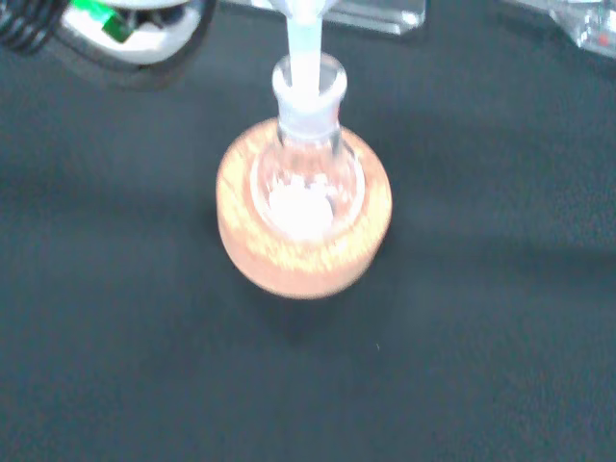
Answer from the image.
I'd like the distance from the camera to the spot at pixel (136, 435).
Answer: 0.239 metres.
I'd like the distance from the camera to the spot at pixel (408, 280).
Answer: 0.284 metres.
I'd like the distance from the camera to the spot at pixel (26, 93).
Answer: 0.300 metres.
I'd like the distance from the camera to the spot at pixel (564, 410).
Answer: 0.267 metres.
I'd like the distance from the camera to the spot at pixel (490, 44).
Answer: 0.358 metres.
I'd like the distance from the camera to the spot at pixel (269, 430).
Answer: 0.246 metres.
